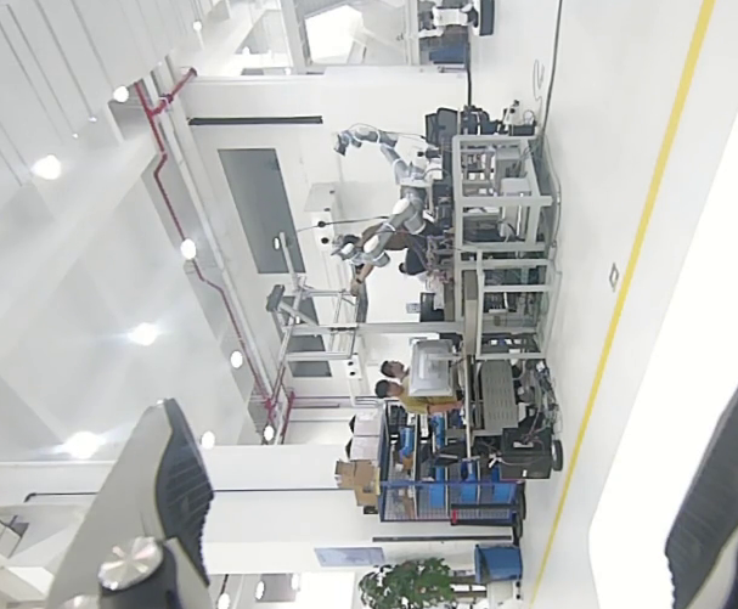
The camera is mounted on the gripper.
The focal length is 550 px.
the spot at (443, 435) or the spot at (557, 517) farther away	the spot at (443, 435)
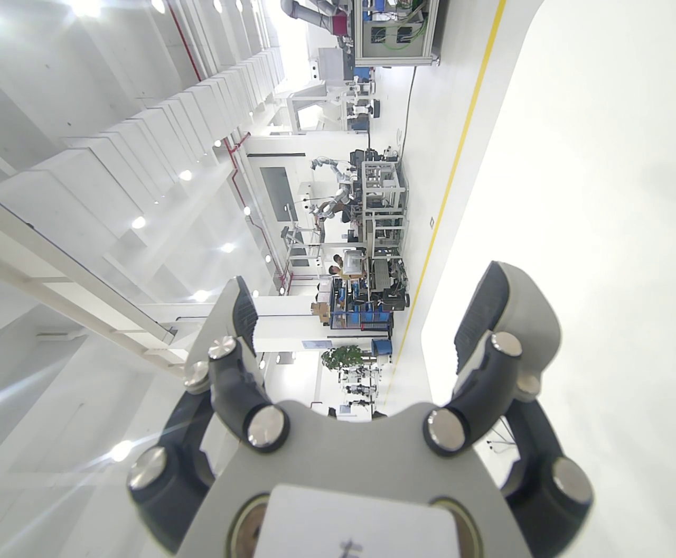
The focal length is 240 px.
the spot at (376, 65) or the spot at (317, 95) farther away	the spot at (317, 95)
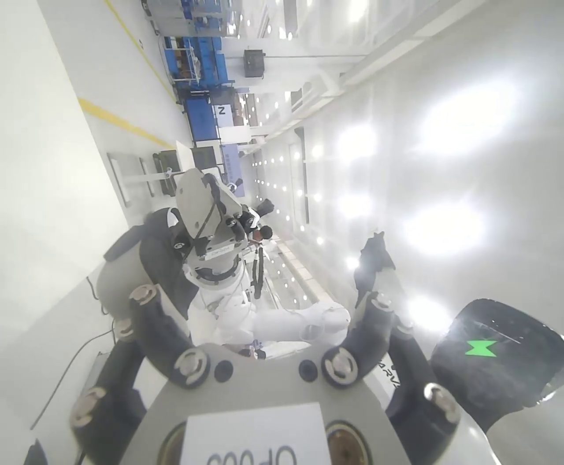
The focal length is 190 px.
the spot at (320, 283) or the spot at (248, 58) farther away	the spot at (320, 283)
